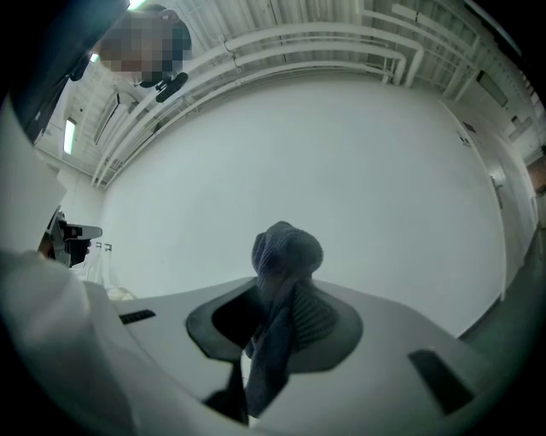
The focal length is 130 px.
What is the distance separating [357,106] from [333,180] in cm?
63.7

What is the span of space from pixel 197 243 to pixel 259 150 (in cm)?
61.0

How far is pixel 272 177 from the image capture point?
59.8cm

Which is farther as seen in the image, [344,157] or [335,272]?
[344,157]

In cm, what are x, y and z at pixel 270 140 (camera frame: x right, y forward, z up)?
(-3.4, 66.4, 41.5)

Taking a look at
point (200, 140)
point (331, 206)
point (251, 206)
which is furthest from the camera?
point (200, 140)

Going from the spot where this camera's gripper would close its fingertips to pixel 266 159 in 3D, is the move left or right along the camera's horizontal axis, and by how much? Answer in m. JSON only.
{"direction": "left", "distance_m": 0.046}

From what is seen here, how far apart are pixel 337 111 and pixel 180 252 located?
4.171 feet

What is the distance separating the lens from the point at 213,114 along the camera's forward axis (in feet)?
2.983

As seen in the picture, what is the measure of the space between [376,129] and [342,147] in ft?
0.945

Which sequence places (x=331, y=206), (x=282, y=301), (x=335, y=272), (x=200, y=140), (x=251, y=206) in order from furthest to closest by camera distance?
(x=200, y=140) → (x=251, y=206) → (x=331, y=206) → (x=335, y=272) → (x=282, y=301)

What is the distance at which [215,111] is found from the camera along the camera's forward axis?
0.920 m

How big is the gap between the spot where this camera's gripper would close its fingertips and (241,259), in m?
0.468

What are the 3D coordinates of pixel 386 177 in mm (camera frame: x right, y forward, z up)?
(503, 474, 170)

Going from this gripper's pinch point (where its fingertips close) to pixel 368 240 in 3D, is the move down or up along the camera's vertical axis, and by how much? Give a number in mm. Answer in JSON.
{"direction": "down", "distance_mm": 48}

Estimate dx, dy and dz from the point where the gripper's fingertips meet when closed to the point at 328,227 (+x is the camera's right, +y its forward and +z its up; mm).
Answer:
(206, 372, 1)

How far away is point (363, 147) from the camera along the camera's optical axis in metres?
0.535

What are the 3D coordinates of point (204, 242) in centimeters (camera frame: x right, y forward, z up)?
(-37.1, 59.7, -14.3)

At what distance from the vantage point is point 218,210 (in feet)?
2.040

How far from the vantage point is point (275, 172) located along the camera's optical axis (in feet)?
1.972

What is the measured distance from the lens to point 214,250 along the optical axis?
22.49 inches

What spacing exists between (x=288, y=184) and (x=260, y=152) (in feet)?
0.856

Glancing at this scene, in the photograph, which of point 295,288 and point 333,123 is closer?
point 295,288

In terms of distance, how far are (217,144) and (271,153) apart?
1.401 feet

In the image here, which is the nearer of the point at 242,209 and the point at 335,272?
the point at 335,272

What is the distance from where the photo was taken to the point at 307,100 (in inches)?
27.78

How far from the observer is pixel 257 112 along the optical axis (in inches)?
30.23
